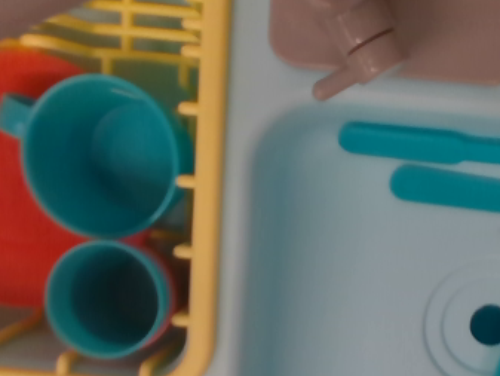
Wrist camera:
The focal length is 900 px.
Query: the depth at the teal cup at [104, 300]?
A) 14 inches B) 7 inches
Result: A
